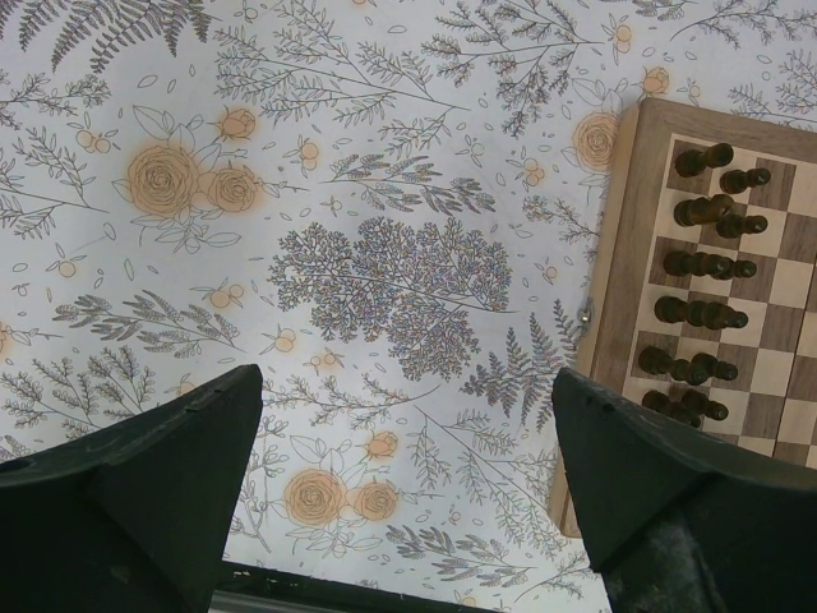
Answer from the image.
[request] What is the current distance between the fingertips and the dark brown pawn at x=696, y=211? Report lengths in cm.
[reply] About 24.2 cm.
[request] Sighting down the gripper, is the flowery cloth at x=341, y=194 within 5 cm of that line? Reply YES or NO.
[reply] NO
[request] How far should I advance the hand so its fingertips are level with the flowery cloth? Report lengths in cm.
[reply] Looks like 17.5 cm.
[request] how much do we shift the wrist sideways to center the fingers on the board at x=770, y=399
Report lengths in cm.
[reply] For the board: 24.9 cm right.
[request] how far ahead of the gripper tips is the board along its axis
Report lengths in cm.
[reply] Roughly 9.3 cm.
